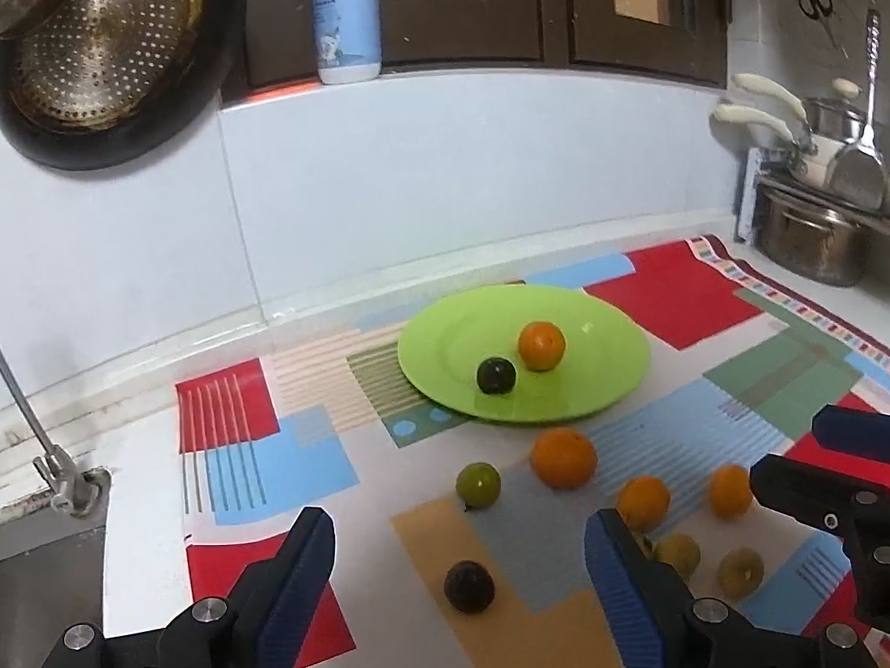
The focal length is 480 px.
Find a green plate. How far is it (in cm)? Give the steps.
Location: (463, 330)
Opposite edges: (398, 353), (649, 353)
Size in pixels = 649 - 398 = 251 px
Physical size ≈ 21.5 cm
Depth = focal length * physical size / size in pixels = 480 * 21.5 / 251 = 41.1 cm
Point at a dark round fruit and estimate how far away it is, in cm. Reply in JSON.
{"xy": [466, 587], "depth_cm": 22.6}
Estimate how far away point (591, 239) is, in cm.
54.1
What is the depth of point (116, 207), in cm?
30.1
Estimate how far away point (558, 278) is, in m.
0.525
